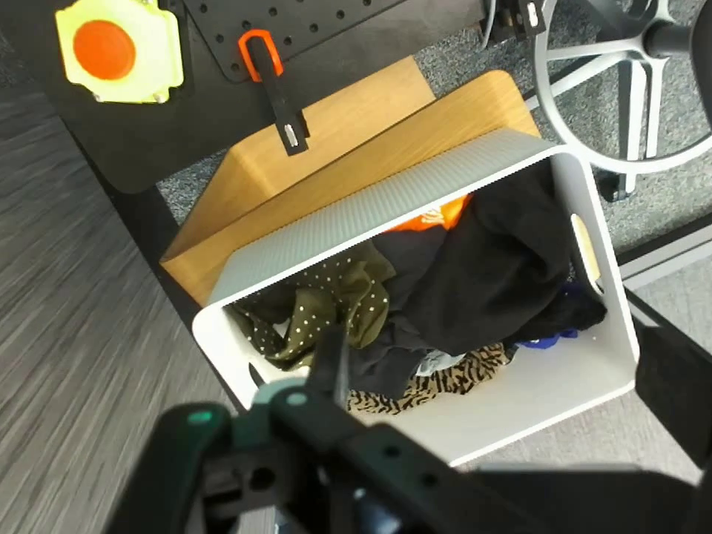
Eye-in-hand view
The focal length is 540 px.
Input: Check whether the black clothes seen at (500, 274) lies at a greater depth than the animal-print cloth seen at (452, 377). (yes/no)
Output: No.
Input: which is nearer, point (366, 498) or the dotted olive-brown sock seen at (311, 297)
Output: Point (366, 498).
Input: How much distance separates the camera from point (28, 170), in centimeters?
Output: 81.6 cm.
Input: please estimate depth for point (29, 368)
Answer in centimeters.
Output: 65.8 cm.
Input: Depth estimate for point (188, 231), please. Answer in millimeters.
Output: 693 mm.
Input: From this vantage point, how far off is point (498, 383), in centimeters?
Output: 66.5 cm.
